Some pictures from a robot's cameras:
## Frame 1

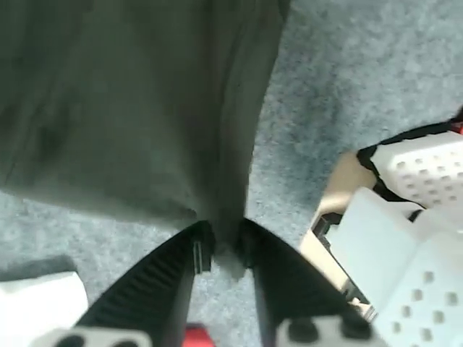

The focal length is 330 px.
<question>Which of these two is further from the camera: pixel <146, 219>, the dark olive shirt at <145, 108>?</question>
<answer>Pixel <146, 219>.</answer>
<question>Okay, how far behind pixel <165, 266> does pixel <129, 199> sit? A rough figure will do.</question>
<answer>53 millimetres.</answer>
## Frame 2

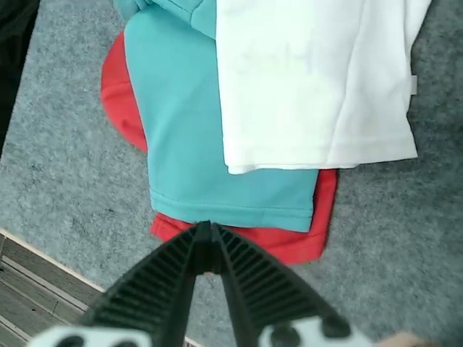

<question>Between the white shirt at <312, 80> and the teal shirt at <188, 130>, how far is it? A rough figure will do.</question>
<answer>90 millimetres.</answer>
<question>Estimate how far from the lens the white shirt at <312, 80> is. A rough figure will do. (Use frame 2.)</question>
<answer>205 millimetres.</answer>
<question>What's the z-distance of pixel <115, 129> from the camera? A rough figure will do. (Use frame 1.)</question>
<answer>143 millimetres.</answer>
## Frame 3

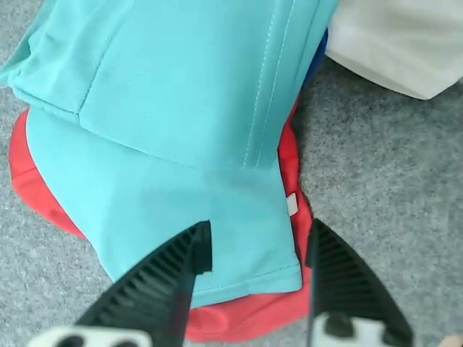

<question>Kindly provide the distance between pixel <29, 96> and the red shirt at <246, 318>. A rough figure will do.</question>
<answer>194 millimetres.</answer>
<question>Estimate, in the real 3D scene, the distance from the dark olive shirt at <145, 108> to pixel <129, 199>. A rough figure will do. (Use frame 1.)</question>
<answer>44 millimetres.</answer>
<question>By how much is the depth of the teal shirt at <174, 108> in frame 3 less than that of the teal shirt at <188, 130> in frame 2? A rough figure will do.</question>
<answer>78 millimetres.</answer>
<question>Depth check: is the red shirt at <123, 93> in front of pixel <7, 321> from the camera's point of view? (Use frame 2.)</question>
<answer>Yep.</answer>
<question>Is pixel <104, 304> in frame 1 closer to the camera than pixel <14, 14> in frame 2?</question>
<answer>Yep.</answer>
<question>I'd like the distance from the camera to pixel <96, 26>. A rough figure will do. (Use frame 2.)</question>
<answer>326 millimetres.</answer>
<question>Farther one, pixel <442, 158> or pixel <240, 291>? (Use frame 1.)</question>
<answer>Pixel <240, 291>.</answer>
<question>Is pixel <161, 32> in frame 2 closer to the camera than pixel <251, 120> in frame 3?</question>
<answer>Nope.</answer>
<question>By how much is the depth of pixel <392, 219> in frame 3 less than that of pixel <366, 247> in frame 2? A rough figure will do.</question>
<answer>44 millimetres.</answer>
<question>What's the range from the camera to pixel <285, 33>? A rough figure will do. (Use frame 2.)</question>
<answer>198 millimetres.</answer>
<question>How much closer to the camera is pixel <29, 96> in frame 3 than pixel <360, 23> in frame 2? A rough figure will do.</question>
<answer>44 millimetres.</answer>
